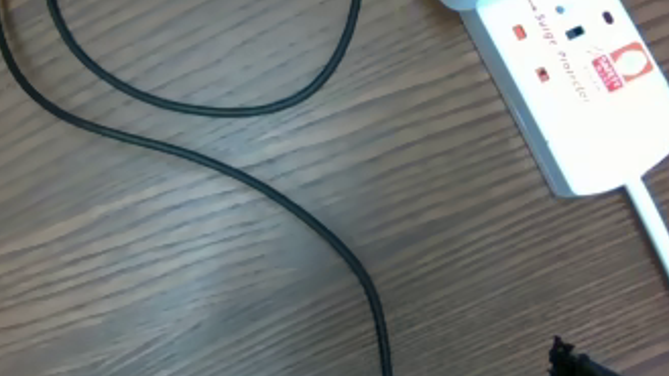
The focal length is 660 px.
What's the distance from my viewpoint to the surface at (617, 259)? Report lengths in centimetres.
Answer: 34.5 cm.
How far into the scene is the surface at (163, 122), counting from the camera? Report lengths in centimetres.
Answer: It's about 33.1 cm away.
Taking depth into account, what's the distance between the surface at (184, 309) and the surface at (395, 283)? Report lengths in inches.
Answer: My estimate is 4.2 in.
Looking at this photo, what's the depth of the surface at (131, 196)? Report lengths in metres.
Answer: Depth: 0.328 m.
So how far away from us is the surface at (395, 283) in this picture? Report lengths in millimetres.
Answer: Maybe 337 mm.
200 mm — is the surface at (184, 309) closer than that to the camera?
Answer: no
